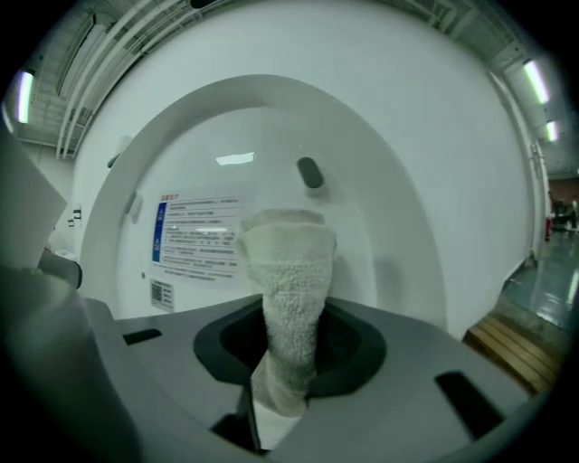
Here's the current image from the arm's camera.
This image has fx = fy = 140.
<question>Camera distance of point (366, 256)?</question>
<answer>Roughly 4.9 inches.</answer>
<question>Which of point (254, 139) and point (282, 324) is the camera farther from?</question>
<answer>Point (254, 139) is further.</answer>
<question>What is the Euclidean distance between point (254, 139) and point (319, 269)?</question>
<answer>Close to 6.6 inches.</answer>
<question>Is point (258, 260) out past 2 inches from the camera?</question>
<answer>Yes.</answer>
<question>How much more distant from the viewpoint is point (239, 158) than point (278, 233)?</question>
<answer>It's 2.6 inches farther away.</answer>
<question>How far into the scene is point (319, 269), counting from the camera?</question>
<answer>Roughly 3.2 inches from the viewpoint.</answer>
